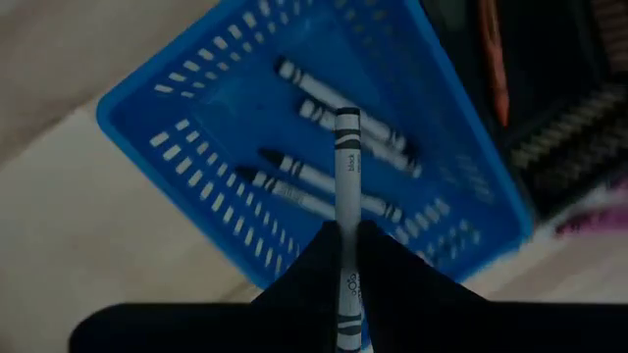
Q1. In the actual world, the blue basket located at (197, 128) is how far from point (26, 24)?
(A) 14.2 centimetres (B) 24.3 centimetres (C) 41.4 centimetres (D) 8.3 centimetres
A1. D

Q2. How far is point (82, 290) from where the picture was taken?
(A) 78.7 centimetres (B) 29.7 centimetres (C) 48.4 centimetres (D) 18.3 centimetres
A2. D

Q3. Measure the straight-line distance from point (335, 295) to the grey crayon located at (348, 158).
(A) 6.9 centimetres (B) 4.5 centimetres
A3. B

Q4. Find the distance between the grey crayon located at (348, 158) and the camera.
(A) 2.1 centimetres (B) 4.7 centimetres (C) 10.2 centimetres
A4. C

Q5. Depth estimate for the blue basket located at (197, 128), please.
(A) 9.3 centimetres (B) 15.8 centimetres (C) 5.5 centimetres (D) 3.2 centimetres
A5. B

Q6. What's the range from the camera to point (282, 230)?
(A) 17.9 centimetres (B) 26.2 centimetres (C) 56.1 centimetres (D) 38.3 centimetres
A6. A

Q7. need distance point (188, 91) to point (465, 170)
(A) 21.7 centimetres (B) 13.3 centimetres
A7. B

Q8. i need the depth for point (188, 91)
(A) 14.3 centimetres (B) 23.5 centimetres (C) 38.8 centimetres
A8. A

